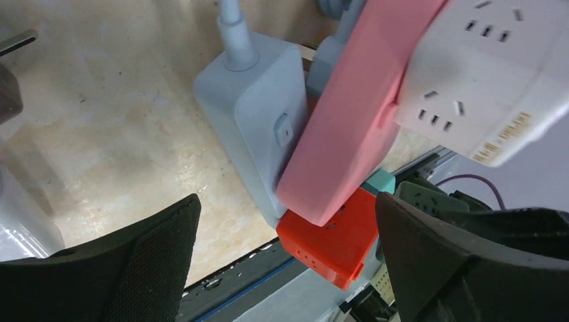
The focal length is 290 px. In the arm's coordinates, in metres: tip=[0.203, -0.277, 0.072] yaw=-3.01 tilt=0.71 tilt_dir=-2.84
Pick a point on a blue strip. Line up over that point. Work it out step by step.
Blue strip: at (285, 265)
Going straight down, the gripper lands at: (278, 188)
Gap right in the picture ≈ 0.047 m
Gap up in the picture ≈ -0.228 m
Picture right, in the arm's axes = (cos(yaw), sin(yaw)) = (cos(-3.01), sin(-3.01)) = (-0.991, -0.131)
Picture up, in the arm's axes = (-sin(yaw), cos(yaw)) = (0.131, -0.991)
Move = gap right × picture right + gap up × picture up = 0.047 × (-0.991, -0.131) + (-0.228) × (0.131, -0.991) = (-0.076, 0.220) m
Goal = tip + move = (0.203, -0.277) + (-0.076, 0.220) = (0.127, -0.057) m
Distance to move = √((-0.076)² + 0.220²) = 0.233 m
Lined up to begin with (within 0.02 m)? 0.233 ≥ 0.02, so no
